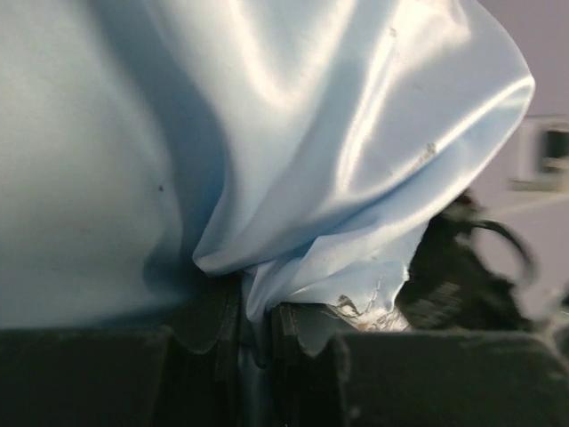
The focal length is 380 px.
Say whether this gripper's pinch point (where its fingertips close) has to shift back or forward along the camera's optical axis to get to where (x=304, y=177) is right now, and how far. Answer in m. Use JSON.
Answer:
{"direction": "back", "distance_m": 0.046}

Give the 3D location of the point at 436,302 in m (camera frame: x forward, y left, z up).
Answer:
(0.216, -0.084, -0.050)

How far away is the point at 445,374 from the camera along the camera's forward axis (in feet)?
0.103

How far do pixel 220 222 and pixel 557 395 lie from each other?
3.27 inches

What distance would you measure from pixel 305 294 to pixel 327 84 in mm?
59

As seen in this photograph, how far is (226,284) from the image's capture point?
0.107 meters

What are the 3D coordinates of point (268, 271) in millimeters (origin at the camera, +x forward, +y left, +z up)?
(104, 5, -16)

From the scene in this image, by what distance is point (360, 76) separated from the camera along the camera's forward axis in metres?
0.109

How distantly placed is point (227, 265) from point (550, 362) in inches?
3.17

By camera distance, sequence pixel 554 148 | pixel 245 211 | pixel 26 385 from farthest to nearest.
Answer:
pixel 554 148 > pixel 245 211 > pixel 26 385

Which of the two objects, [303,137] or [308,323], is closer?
[308,323]

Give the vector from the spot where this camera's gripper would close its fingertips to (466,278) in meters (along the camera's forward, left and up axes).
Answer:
(0.066, -0.110, -0.016)

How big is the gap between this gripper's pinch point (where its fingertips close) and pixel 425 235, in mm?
108

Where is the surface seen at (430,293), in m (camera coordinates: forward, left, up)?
(0.216, -0.081, -0.045)

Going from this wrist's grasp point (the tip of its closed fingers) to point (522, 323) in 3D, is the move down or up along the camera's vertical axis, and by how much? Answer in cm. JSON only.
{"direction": "down", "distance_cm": 4.0}

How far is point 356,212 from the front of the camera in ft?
0.351

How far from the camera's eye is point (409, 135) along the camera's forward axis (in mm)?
114

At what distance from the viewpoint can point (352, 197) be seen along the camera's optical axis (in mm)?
104

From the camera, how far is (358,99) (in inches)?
4.22

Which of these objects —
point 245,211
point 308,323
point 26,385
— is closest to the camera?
point 26,385

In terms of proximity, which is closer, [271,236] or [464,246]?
[271,236]

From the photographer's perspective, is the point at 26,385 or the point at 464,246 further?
the point at 464,246

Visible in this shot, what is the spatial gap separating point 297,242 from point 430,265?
137 millimetres

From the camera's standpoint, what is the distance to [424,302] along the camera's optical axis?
0.217 meters

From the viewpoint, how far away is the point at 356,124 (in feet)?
0.350

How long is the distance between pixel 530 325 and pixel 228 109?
198mm
